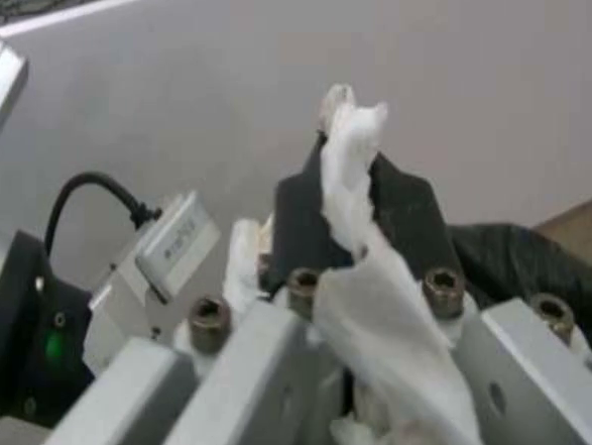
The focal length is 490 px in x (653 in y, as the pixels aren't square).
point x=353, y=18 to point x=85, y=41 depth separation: 8 cm.
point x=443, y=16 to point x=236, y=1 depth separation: 9 cm.
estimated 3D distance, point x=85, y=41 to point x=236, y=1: 15 cm.
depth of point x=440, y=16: 59 cm.
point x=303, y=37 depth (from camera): 54 cm.
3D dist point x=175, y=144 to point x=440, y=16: 34 cm.
